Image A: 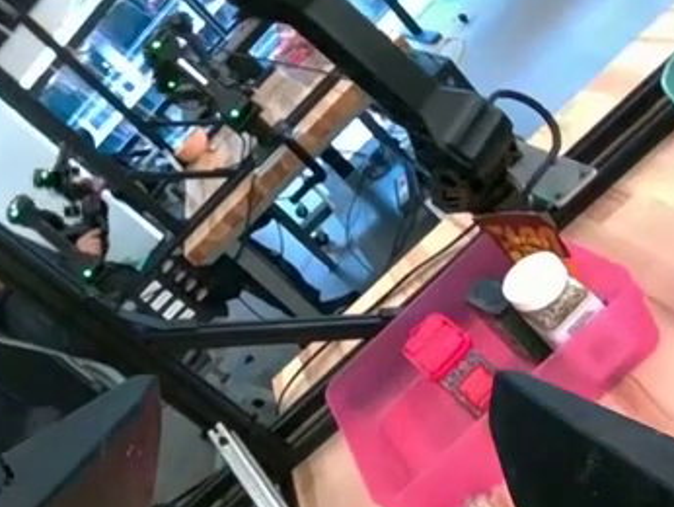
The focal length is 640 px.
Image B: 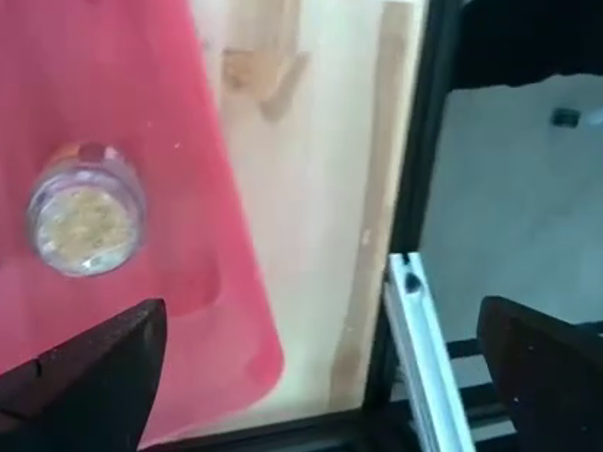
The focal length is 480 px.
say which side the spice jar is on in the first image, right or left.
right

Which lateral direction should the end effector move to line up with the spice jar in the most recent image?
left

